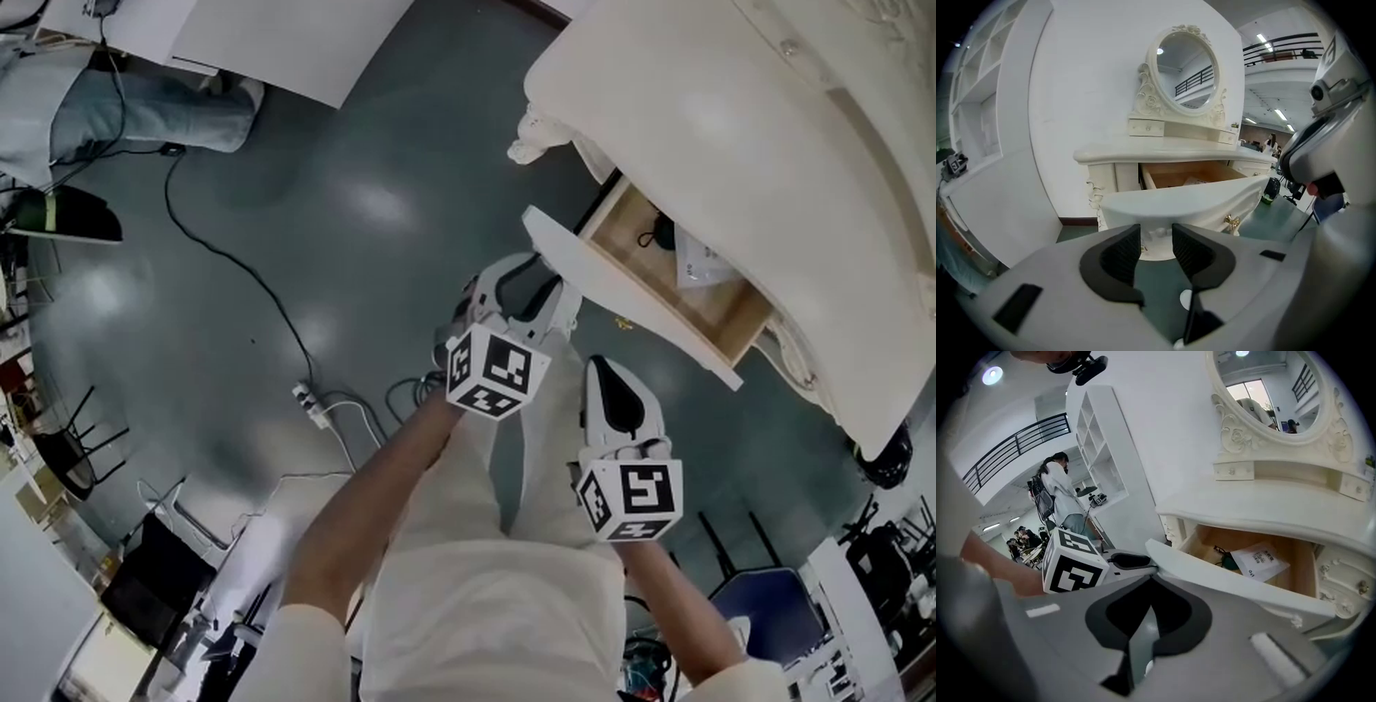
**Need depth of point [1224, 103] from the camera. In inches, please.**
23.6 in.

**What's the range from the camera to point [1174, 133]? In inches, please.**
22.8 in.

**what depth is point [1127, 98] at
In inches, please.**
19.2 in.

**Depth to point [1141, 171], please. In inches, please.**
10.7 in.

